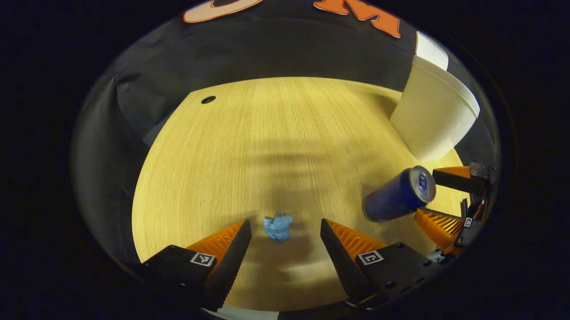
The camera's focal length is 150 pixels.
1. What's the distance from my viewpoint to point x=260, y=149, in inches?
10 inches.
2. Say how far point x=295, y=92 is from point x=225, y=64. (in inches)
10 inches.
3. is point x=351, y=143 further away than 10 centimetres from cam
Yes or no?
Yes.
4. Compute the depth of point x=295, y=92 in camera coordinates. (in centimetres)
37 centimetres.
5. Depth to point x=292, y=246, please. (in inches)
6 inches.
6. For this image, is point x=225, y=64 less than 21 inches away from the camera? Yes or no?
Yes.
